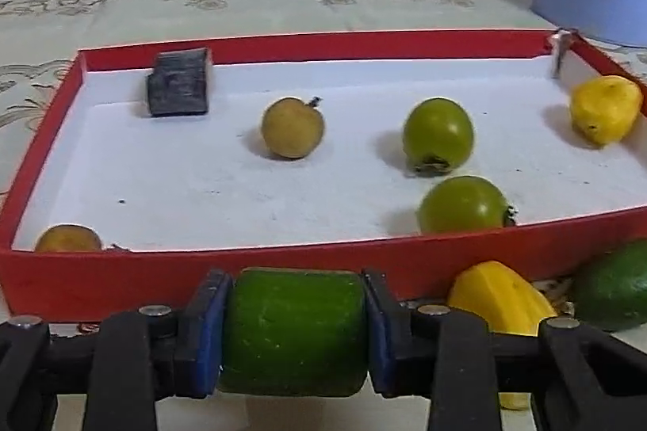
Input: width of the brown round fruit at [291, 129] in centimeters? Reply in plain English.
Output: The span of the brown round fruit at [291, 129] from edge to edge is 3.1 centimetres.
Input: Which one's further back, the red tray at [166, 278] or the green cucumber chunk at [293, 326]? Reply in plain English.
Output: In terms of distance to the camera, between the red tray at [166, 278] and the green cucumber chunk at [293, 326] the larger belongs to the red tray.
